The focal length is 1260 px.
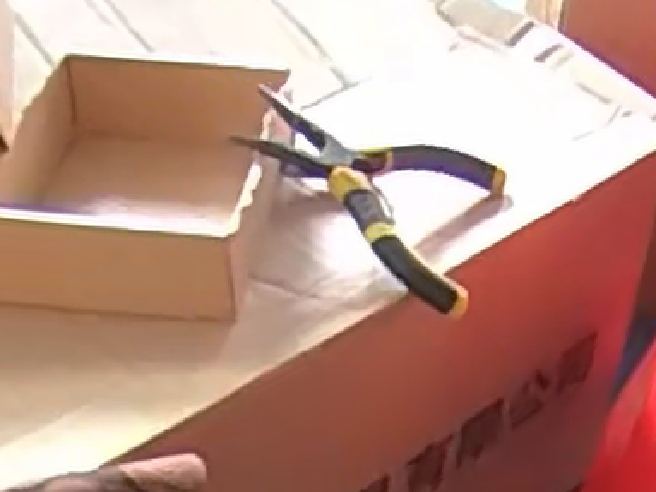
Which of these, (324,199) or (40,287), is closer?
(40,287)

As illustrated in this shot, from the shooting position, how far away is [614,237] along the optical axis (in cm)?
75.0

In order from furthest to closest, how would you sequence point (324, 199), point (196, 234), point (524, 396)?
point (524, 396), point (324, 199), point (196, 234)

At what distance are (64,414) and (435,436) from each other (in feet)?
0.785

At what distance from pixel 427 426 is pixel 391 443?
0.088 ft

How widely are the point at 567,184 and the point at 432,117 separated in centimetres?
10.7

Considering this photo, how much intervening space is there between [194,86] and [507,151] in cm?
19.3

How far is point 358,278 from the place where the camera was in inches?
25.53

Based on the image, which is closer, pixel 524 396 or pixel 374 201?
pixel 374 201

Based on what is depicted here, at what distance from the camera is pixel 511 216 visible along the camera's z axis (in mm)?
698

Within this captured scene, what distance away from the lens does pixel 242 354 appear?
1.994 ft

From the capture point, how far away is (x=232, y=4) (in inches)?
34.20

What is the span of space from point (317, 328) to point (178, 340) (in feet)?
0.214

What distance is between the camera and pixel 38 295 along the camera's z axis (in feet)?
2.089

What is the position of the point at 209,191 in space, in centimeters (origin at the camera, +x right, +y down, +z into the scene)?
(-6.3, -3.0, 70.7)

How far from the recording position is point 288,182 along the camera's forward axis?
70.6 cm

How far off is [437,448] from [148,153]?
24.0cm

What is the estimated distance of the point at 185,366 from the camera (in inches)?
23.54

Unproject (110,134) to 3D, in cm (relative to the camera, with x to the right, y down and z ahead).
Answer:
(-12.6, -6.6, 77.0)

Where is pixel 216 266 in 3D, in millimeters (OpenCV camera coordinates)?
(-52, 10, 612)

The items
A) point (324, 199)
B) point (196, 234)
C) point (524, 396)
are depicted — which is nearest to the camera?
point (196, 234)

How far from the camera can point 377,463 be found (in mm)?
709
